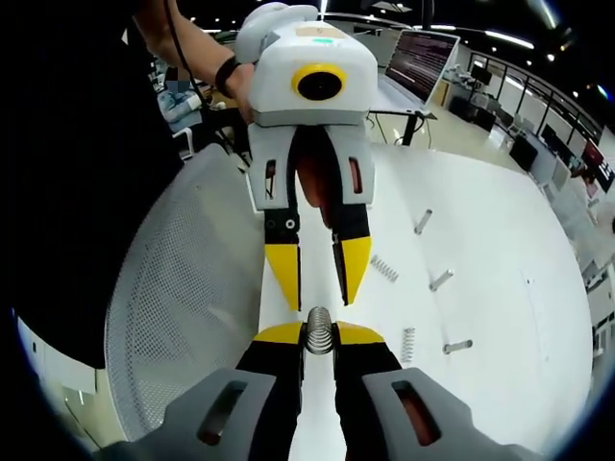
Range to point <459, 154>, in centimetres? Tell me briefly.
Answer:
Looking through the camera, point <459, 154> is about 207.0 centimetres away.
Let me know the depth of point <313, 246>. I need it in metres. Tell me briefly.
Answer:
Point <313, 246> has a depth from the camera of 0.334 metres.
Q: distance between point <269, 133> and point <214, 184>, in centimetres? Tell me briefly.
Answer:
Point <269, 133> and point <214, 184> sit about 18.9 centimetres from each other.
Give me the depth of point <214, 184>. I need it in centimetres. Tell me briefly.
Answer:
The distance from the camera to point <214, 184> is 27.0 centimetres.
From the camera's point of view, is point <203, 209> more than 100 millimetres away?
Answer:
yes
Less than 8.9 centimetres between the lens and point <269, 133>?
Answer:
no
